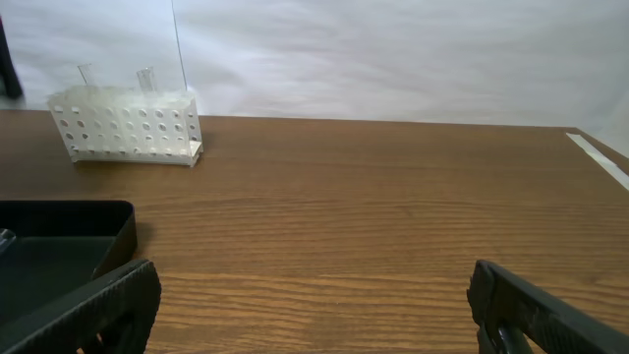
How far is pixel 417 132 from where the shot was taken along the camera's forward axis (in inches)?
23.42

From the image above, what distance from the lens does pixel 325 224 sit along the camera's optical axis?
1.217 ft

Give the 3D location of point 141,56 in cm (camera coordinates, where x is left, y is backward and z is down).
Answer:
(30.1, -56.0, -21.6)

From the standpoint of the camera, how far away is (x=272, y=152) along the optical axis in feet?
1.667

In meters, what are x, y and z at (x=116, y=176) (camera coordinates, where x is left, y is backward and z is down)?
(0.269, -0.438, -0.005)

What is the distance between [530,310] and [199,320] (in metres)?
0.257

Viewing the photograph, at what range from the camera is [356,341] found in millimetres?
256

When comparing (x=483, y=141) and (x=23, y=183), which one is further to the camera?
(x=483, y=141)

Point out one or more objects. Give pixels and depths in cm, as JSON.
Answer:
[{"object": "rack", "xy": [129, 125], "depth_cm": 43.0}]

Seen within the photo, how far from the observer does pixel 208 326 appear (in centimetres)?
26.1

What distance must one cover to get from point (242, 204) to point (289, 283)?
0.443 feet

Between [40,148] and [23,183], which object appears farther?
[40,148]

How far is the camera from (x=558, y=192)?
17.65 inches

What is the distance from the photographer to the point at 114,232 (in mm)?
332

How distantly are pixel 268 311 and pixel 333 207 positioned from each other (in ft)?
0.518

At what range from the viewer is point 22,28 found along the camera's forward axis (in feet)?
1.747

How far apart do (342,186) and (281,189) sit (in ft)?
0.270

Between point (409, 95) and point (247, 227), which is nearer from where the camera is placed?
point (247, 227)
